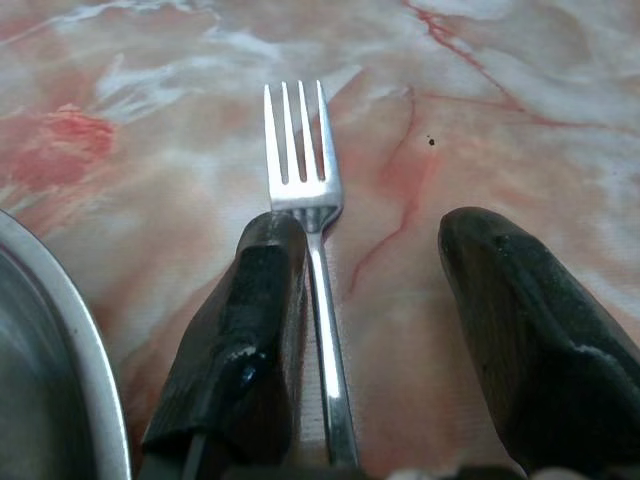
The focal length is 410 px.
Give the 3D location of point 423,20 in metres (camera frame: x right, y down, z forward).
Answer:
(0.051, -0.104, 0.195)

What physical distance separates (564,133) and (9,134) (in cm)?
21.0

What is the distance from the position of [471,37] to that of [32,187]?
0.191 meters

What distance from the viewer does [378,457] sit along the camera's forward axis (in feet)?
0.296

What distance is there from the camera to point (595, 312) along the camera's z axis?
62 mm

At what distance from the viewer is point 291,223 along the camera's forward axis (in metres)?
0.102

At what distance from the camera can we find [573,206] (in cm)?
13.3

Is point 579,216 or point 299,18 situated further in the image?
point 299,18

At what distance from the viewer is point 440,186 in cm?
13.6

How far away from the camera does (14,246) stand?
0.087m

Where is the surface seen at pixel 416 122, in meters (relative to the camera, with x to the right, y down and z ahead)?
(0.037, -0.043, 0.153)

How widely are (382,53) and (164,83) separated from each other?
95mm

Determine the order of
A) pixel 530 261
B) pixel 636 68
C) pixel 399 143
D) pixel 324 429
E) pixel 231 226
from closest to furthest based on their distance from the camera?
pixel 530 261
pixel 324 429
pixel 231 226
pixel 399 143
pixel 636 68

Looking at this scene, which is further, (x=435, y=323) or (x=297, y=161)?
(x=297, y=161)

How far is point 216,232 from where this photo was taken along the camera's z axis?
0.405ft

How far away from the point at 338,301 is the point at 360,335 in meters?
0.011

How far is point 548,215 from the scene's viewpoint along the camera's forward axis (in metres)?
0.131
